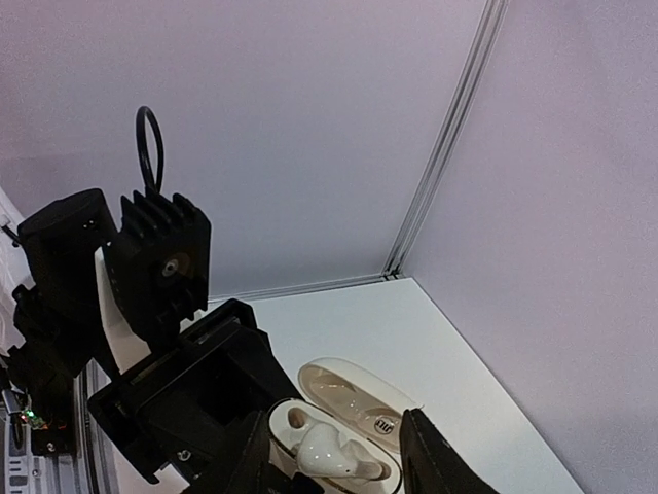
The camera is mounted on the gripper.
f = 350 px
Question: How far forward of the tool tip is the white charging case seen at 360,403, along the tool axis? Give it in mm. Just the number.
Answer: 19

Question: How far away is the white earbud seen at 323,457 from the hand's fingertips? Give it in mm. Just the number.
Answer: 15

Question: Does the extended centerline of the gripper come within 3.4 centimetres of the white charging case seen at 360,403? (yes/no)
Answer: Yes

